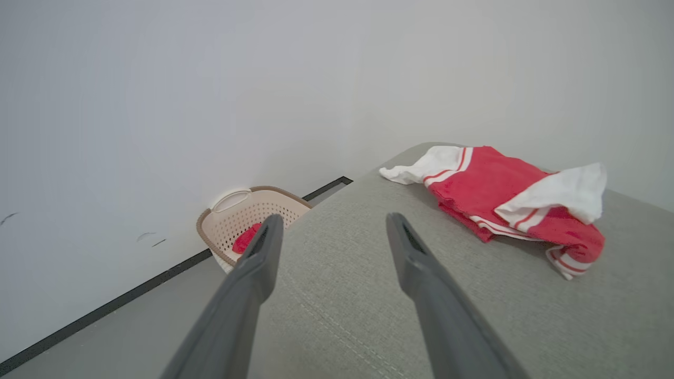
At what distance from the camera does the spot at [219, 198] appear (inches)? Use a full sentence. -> The range from the camera to the spot at [219, 198] is 26.7 in.
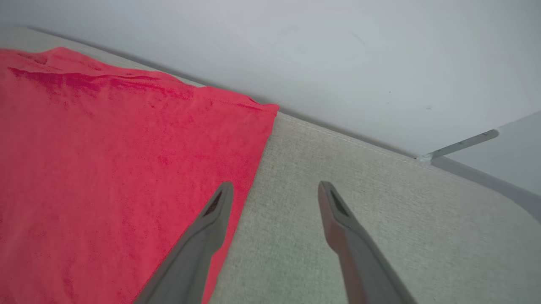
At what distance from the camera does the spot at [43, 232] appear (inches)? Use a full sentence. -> The range from the camera to the spot at [43, 232] is 7.2 in.
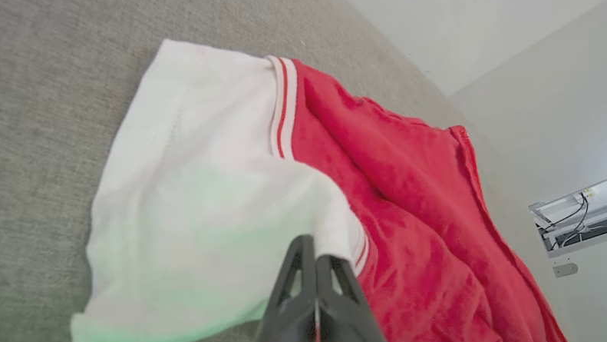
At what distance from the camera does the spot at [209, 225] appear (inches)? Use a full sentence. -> The range from the camera to the spot at [209, 225] is 5.1 in.
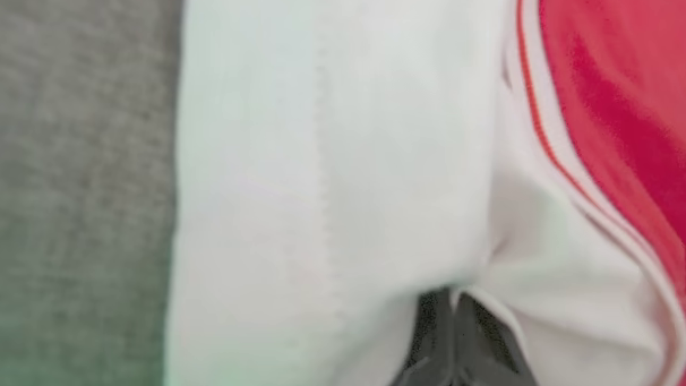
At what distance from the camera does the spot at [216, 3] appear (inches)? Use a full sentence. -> The range from the camera to the spot at [216, 3] is 3.4 in.
